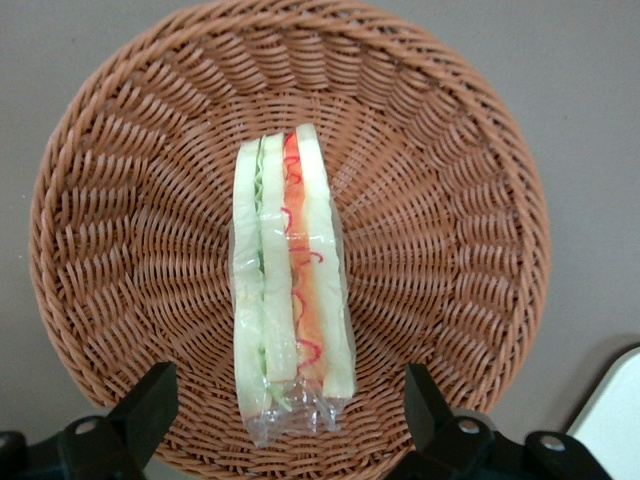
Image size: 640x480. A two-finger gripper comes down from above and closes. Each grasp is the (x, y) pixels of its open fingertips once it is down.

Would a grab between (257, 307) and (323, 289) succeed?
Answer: No

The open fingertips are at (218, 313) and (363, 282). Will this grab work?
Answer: Yes

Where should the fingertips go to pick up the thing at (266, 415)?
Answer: [[216, 308], [362, 287]]

